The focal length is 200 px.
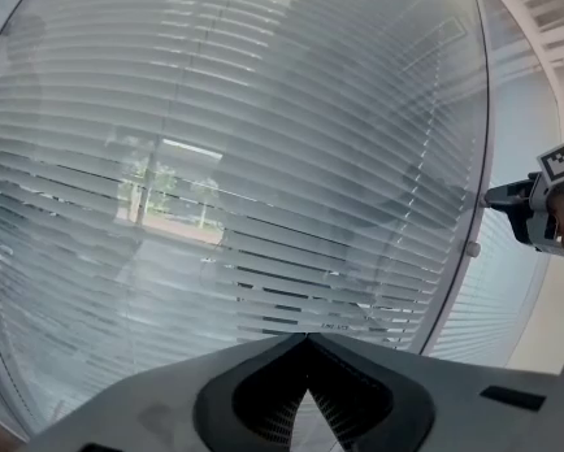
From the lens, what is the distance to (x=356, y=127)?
0.256 meters

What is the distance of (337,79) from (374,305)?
0.364 metres

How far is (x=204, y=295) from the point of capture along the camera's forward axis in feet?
0.785

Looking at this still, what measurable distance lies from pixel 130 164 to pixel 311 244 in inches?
9.95

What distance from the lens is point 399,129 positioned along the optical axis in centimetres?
27.0

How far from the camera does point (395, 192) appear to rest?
0.280 metres

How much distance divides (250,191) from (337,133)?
0.144 meters

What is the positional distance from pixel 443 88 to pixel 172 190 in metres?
0.523

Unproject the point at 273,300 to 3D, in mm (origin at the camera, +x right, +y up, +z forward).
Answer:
(-13, -103, 258)

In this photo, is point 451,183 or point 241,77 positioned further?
point 451,183

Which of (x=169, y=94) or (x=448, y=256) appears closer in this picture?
(x=169, y=94)

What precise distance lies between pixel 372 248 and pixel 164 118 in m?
0.336

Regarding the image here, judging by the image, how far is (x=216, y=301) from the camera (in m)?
0.243

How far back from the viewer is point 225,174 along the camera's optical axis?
23.1cm

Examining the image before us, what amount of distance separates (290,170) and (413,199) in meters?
0.217

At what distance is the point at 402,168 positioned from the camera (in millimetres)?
278

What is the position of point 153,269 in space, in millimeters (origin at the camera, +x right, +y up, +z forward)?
(-162, -53, 224)

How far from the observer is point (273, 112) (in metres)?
0.233

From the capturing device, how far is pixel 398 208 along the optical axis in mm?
284

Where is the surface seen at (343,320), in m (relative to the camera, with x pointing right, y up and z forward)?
(0.098, -0.152, 0.285)
